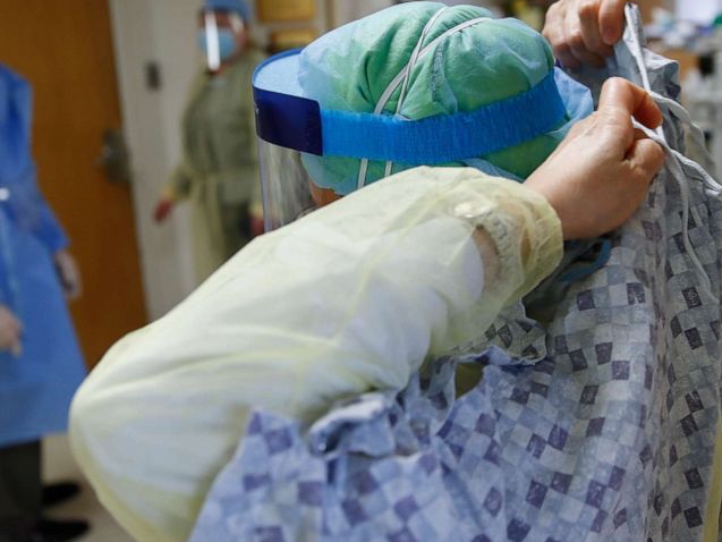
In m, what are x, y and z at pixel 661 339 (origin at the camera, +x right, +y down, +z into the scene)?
(0.24, 0.05, 0.66)

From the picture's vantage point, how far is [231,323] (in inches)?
20.0

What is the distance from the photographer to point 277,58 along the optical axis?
82cm

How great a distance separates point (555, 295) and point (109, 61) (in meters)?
2.63

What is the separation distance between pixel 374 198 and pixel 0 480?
193cm

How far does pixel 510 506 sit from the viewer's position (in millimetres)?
592

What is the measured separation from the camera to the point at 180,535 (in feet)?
1.76

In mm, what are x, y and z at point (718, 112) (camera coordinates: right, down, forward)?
(1380, -611, 3163)

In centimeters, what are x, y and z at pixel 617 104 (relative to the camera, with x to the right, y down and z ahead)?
(21, -14, 67)

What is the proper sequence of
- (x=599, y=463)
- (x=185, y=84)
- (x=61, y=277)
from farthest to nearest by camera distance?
1. (x=185, y=84)
2. (x=61, y=277)
3. (x=599, y=463)

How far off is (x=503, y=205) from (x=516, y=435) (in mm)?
168

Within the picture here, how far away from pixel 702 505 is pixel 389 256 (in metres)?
0.41

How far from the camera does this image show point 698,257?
2.48 feet

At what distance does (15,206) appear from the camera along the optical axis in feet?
6.88

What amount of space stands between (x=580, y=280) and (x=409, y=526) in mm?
251

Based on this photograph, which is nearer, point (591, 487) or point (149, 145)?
point (591, 487)

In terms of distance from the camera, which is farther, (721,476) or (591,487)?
(721,476)

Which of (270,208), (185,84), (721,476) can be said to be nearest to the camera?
(721,476)

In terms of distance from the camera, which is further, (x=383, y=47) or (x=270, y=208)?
(x=270, y=208)

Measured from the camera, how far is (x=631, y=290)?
0.63m

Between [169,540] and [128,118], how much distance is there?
2.70 meters

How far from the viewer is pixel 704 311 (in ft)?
2.39

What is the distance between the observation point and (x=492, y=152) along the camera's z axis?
2.27 ft
